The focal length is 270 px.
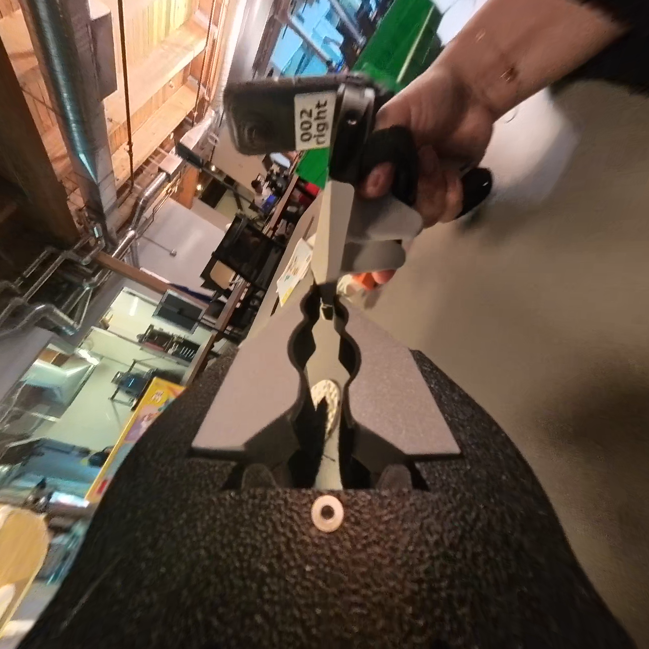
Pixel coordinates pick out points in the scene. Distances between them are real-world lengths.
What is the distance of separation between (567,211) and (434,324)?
9.1 centimetres

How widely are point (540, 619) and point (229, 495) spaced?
0.169 ft

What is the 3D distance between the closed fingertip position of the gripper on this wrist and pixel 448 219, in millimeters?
111

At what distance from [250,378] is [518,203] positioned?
0.645 ft

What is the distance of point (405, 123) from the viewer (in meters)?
0.17

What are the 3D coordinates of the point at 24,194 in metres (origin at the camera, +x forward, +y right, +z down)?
(3.210, -3.533, -1.532)

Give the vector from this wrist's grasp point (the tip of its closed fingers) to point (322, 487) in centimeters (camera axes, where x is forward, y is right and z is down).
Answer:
(5.0, -0.1, 13.6)

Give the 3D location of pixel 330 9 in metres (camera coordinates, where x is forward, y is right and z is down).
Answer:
(4.655, 0.095, -5.377)

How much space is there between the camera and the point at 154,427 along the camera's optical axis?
69 millimetres

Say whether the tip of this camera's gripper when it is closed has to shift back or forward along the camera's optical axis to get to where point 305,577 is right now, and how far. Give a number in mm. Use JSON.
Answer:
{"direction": "back", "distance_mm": 110}

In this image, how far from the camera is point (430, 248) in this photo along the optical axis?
0.754 feet

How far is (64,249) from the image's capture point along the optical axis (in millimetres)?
4164

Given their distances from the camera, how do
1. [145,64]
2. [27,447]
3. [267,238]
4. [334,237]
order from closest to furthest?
[334,237], [267,238], [145,64], [27,447]

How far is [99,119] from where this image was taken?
2790 mm

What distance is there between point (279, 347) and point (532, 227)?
0.533 ft

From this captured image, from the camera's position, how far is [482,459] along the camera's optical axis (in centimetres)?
6.2

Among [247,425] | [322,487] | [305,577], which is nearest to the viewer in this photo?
[305,577]

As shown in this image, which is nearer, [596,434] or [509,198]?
[596,434]

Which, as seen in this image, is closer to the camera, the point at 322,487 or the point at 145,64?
the point at 322,487

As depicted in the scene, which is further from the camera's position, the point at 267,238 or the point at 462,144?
the point at 267,238

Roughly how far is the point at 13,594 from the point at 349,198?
0.51 m

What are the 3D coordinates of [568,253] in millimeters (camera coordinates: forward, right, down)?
(134, 120, -35)

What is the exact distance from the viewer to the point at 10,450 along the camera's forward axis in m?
4.46

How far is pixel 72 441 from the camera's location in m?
4.88

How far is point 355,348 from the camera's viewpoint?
96mm

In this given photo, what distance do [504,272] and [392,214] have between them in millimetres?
74

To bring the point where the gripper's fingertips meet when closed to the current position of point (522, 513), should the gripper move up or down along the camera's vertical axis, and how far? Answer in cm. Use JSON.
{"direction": "down", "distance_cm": 5.2}
